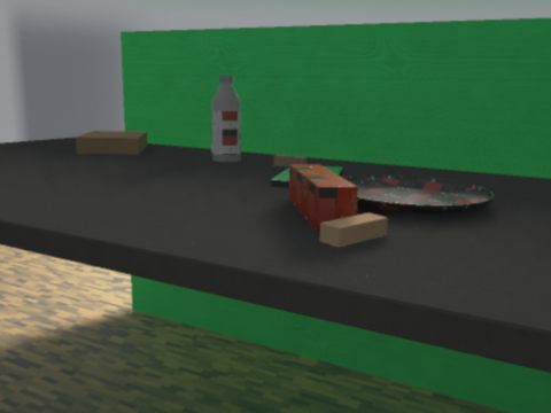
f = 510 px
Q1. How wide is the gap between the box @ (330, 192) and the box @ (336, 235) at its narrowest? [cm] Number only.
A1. 0.8

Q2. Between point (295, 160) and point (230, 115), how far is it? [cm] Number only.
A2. 17.7

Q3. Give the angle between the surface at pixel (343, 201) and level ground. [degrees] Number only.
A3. 90

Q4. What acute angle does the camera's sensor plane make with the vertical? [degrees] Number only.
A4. 13

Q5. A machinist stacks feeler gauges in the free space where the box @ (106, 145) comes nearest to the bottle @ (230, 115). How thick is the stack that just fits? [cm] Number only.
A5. 18.6

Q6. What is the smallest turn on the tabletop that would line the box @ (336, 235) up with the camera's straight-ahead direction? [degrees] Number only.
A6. 50

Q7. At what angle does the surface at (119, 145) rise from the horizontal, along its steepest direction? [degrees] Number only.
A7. 90

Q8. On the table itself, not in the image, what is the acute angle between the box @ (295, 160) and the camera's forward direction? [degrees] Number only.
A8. 60

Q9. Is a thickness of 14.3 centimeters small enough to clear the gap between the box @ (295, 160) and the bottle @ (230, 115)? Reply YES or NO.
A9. NO.

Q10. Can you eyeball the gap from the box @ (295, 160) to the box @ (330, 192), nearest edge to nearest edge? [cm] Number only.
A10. 29.8

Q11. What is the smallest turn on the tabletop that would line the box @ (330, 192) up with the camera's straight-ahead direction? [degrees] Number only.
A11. 9

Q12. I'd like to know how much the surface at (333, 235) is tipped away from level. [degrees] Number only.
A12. 90

